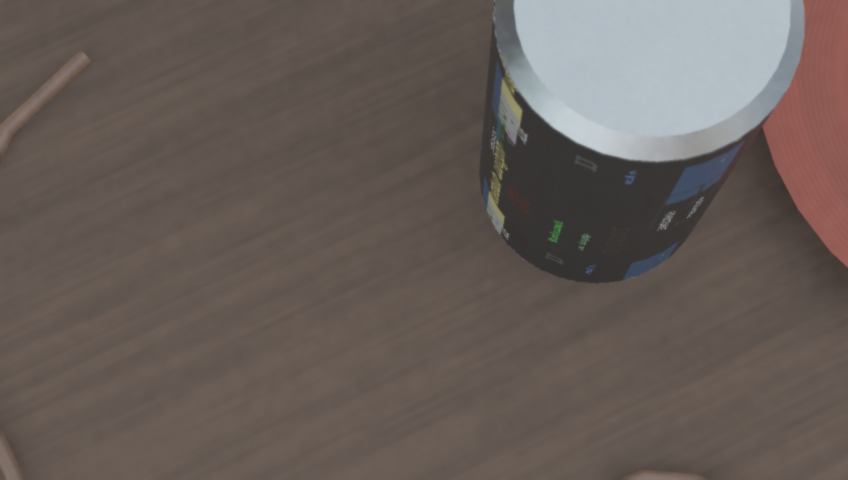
<question>Depth of the spot at pixel (125, 22) minus depth of the spot at pixel (722, 60)? (in cm) Write numbers in words.</question>
<answer>fourteen centimetres</answer>
<question>The can at (623, 122) is less than 54 centimetres from camera, true? Answer yes or no.</question>
<answer>yes</answer>
<question>Checking: how far is the spot at pixel (730, 107) from my camera right now? (in cm) Write numbers in words.</question>
<answer>twenty-nine centimetres</answer>
<question>What is the depth value of the spot at pixel (174, 395)? (in cm) Write numbers in words.</question>
<answer>forty centimetres</answer>
<question>Find the real distance, not the image one, between the spot at pixel (730, 107) and the can at (623, 122). (in cm) Write numbers in words.</question>
<answer>two centimetres</answer>
<question>For this image, determine the depth of the spot at pixel (839, 7). (in cm) Write numbers in words.</question>
<answer>forty-one centimetres</answer>
<question>How much distance separates the camera from the spot at pixel (131, 462)? (in cm) Write numbers in words.</question>
<answer>thirty-nine centimetres</answer>
